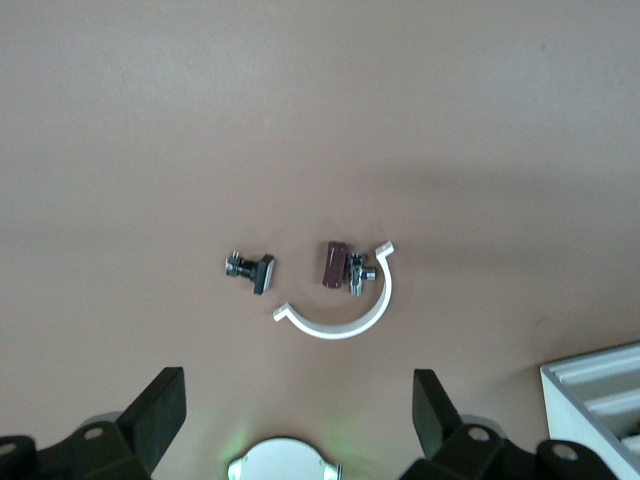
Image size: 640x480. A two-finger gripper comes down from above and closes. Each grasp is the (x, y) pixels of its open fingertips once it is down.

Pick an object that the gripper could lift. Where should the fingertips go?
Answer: [[319, 255], [369, 286]]

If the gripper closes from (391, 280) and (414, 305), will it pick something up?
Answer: No

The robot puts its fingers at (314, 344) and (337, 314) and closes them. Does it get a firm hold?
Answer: Yes

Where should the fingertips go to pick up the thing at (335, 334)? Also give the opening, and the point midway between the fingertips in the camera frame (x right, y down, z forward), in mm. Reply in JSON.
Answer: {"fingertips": [[349, 310], [371, 334]], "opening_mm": 54, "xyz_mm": [56, 117, 580]}

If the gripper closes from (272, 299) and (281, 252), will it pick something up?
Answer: No

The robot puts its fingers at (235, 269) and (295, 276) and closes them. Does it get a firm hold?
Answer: No

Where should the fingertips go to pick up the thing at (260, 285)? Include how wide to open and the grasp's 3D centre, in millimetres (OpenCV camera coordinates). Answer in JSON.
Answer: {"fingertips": [[224, 256], [275, 279]], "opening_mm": 78, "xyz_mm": [-103, 34, 550]}

